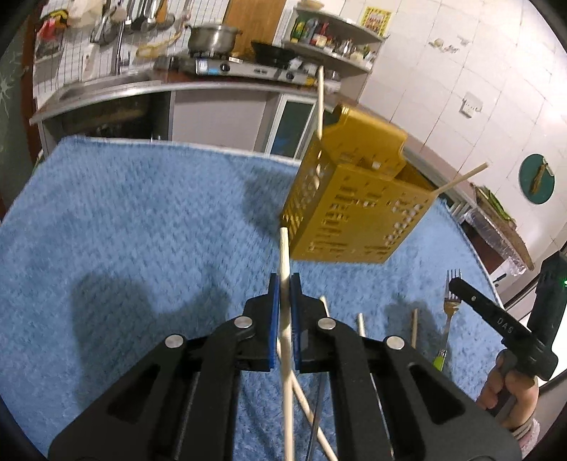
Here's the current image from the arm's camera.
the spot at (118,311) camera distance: 150 mm.
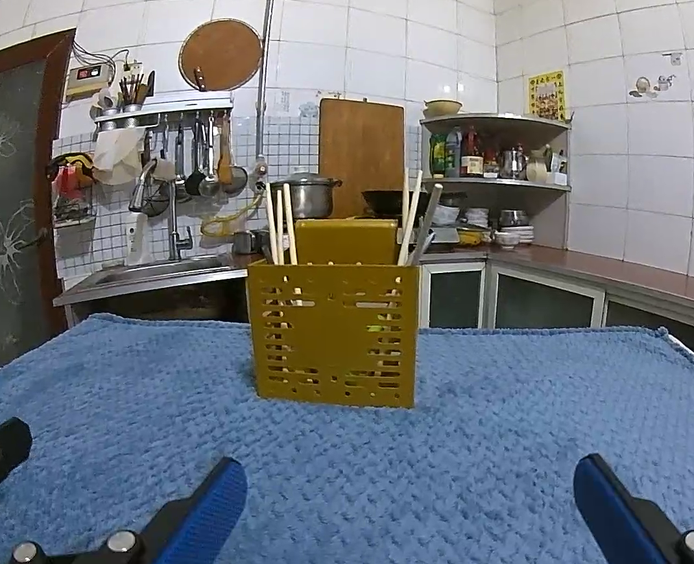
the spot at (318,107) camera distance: 1731 mm.
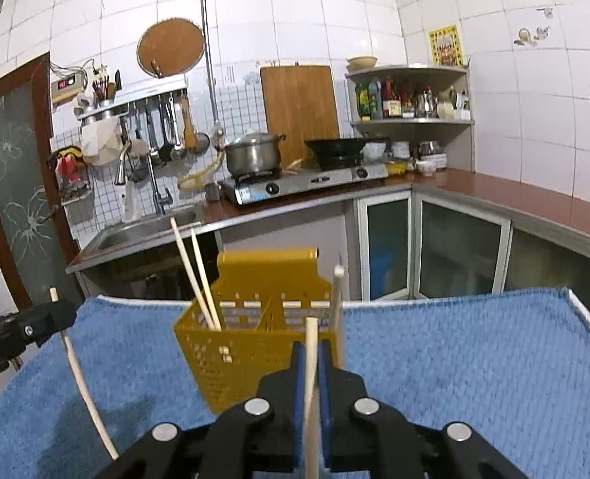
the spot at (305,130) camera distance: 1648 mm.
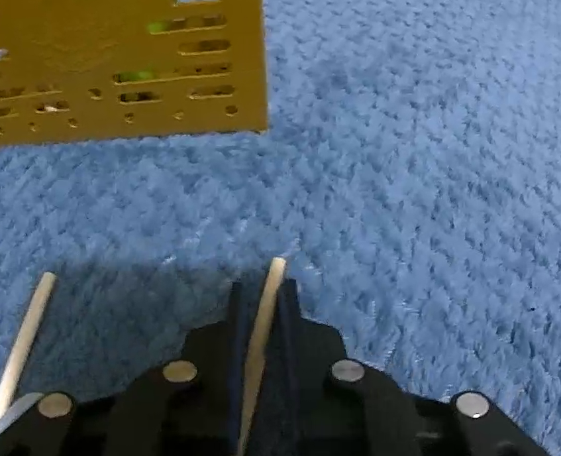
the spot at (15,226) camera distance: 144 mm.
